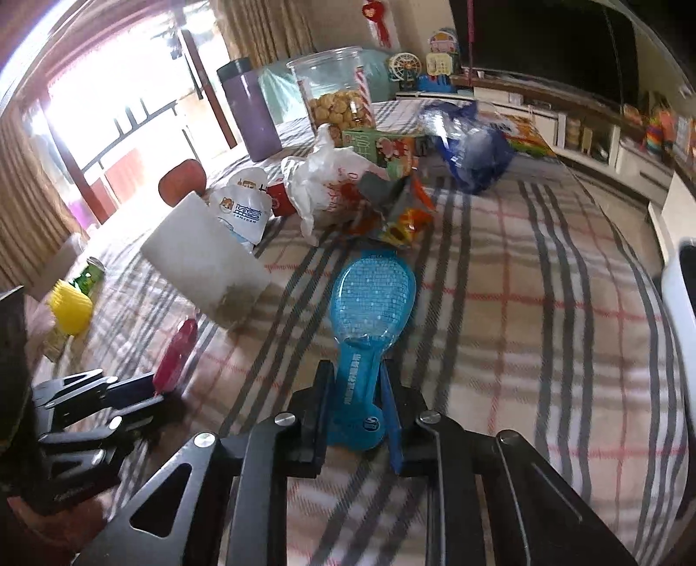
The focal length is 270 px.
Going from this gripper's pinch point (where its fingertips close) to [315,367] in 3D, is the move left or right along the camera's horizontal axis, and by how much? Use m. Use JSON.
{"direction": "left", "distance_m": 0.020}

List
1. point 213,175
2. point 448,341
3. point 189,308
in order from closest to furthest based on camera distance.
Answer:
point 448,341
point 189,308
point 213,175

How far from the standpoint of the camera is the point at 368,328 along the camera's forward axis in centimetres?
11.6

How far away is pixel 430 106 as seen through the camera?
0.618 ft

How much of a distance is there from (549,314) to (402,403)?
0.092m

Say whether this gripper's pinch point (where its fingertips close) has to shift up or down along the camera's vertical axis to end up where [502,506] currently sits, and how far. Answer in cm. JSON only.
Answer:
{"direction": "down", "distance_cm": 1.8}

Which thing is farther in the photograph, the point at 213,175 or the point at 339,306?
the point at 213,175

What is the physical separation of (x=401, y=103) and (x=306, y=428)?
0.597 m

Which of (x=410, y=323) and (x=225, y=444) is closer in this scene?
(x=225, y=444)

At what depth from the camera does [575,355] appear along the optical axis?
0.316 feet

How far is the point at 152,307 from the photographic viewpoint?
0.677 ft

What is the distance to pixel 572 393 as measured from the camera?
88 millimetres

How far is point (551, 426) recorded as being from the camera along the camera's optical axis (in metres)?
0.084

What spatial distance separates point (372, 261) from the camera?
0.133m

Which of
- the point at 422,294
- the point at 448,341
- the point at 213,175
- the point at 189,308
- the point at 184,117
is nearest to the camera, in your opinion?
the point at 448,341

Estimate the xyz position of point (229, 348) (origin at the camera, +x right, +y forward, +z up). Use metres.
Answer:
(-0.077, 0.153, -0.031)

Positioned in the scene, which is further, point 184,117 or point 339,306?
point 184,117

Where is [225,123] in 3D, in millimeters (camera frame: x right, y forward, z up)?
(-1077, 1718, 1473)

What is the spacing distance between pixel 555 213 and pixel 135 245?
56.1 centimetres

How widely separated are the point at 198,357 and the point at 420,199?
0.172 m

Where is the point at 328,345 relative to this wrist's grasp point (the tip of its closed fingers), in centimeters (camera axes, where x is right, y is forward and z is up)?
(-1.4, 0.8, 1.2)

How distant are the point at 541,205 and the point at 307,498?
9.43 inches

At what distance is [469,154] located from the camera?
0.158 metres

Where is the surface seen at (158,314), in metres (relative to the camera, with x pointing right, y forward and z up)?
(-0.177, 0.197, -0.014)

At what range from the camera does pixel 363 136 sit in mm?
220

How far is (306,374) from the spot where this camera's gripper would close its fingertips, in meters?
0.025

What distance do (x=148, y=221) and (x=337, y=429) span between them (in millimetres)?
550
